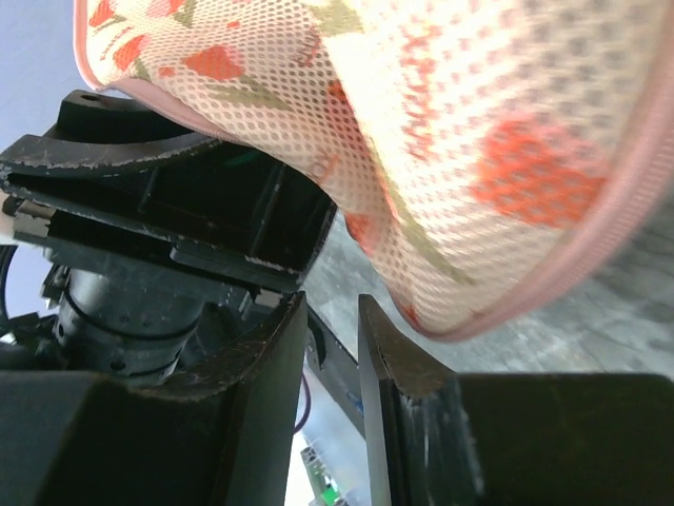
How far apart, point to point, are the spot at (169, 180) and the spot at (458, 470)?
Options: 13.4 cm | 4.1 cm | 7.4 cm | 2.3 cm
13.4 cm
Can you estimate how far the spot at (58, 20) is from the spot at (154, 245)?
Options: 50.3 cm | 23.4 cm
50.3 cm
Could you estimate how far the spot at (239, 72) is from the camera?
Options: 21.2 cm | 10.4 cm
10.4 cm
